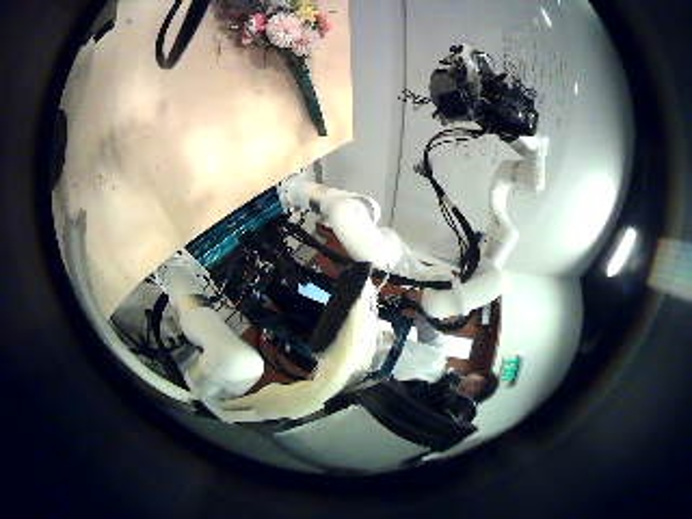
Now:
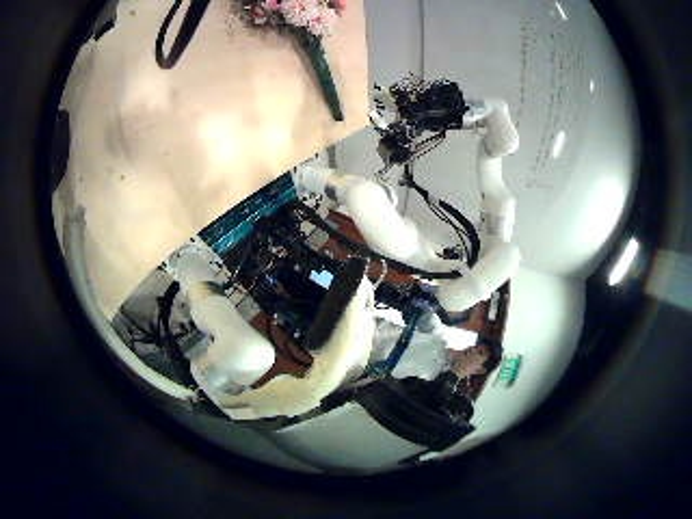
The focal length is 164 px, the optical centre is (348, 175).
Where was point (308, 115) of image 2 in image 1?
[292, 132]
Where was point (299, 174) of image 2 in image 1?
[284, 188]
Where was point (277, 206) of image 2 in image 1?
[263, 221]
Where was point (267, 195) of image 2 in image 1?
[252, 210]
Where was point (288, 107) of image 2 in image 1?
[273, 124]
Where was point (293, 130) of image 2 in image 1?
[277, 147]
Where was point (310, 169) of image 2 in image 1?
[294, 184]
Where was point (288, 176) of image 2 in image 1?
[274, 190]
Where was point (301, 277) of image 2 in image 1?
[289, 291]
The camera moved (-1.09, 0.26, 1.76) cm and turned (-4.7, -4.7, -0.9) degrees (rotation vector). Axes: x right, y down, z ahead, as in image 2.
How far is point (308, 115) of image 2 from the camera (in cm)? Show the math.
In image 1: (292, 132)
Lens distortion: small
Corrected for the turn = (292, 132) rotated by (4.7, 4.7, 0.9) degrees = (306, 118)
Disparity in y = 118 - 115 = 3 px, too small to triangulate
Estimated depth ~ 45.4 cm
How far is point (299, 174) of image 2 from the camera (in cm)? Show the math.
In image 1: (284, 188)
Lens distortion: small
Corrected for the turn = (284, 188) rotated by (4.7, 4.7, 0.9) degrees = (299, 173)
Disparity in y = 173 - 174 = -1 px, too small to triangulate
Estimated depth ~ 53.5 cm
